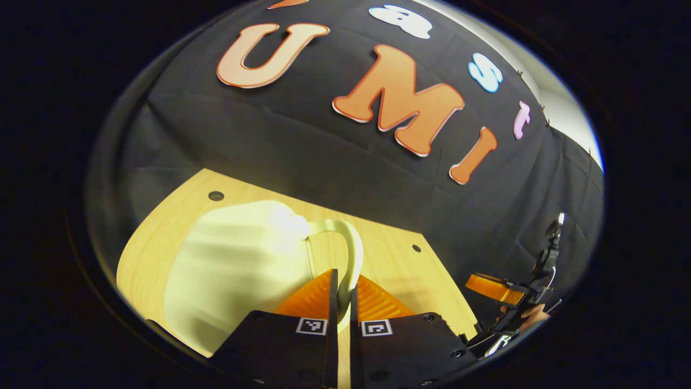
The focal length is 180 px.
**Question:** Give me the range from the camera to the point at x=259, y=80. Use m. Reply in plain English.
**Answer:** The z-distance from the camera to the point at x=259, y=80 is 0.338 meters.

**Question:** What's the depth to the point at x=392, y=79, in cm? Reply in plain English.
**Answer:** From the lens, the point at x=392, y=79 is about 38.5 centimeters away.

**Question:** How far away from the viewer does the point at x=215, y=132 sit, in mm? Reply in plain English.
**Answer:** In this image, the depth of the point at x=215, y=132 is roughly 420 millimeters.

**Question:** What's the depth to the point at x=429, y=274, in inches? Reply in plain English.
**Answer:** From where the picture was taken, the point at x=429, y=274 is about 24.5 inches away.

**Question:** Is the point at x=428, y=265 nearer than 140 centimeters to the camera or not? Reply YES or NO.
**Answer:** YES

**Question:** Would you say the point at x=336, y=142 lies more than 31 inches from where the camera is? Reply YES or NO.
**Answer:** NO

